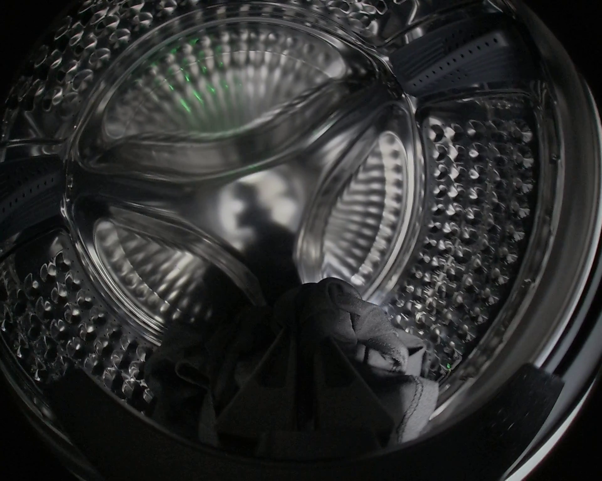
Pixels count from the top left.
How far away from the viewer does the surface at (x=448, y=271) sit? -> 164mm.
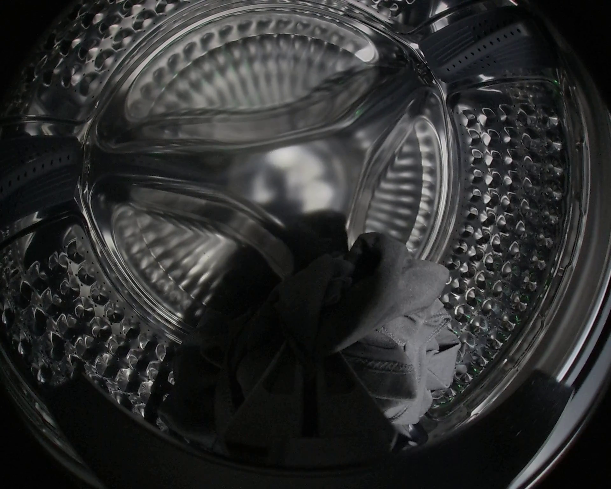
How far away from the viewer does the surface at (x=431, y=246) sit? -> 218mm.
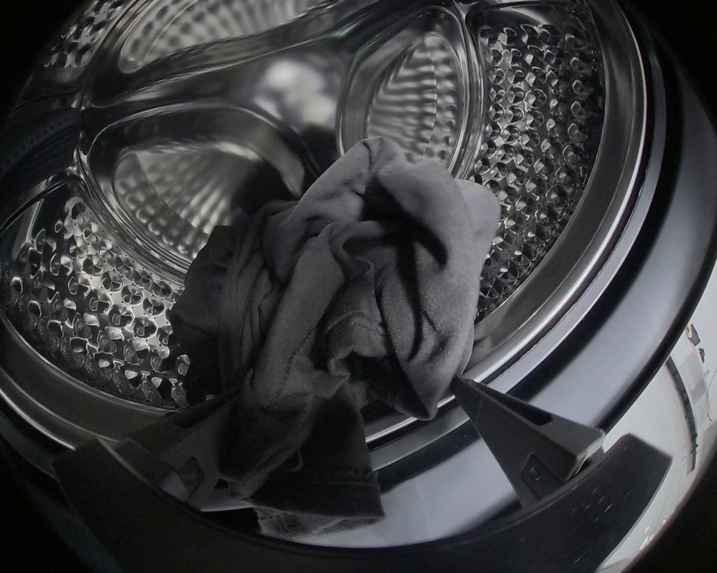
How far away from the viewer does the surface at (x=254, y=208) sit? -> 186mm.
